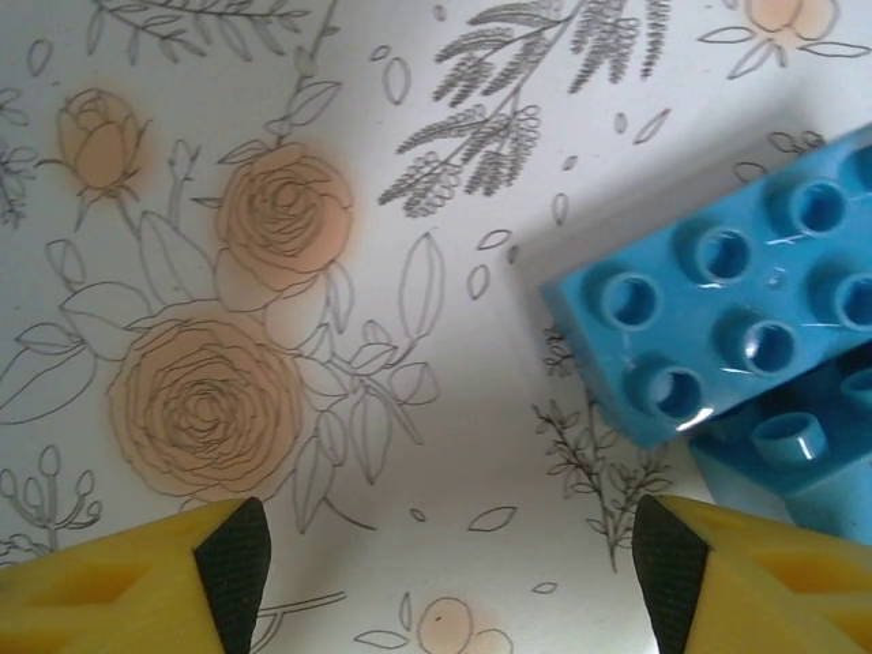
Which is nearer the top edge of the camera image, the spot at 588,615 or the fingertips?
the fingertips

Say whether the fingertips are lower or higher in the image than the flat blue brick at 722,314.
lower

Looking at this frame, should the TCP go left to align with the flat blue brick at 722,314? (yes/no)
no

